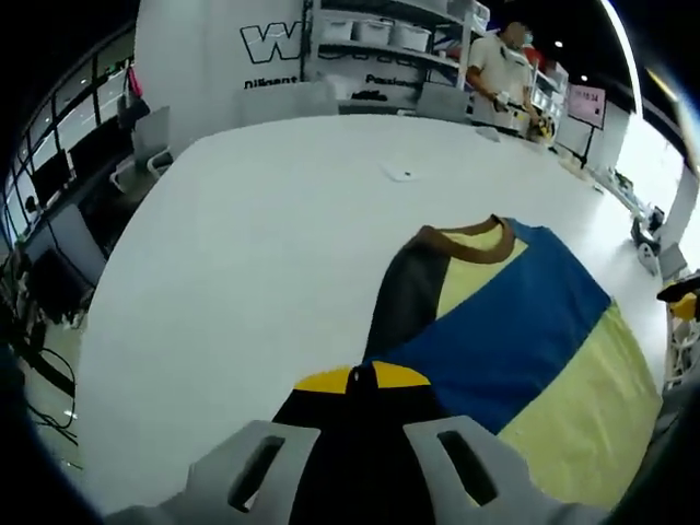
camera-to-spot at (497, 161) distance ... 0.49m
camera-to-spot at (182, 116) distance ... 1.36m
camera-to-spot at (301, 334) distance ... 0.15m
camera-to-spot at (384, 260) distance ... 0.20m
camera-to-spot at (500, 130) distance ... 1.04m
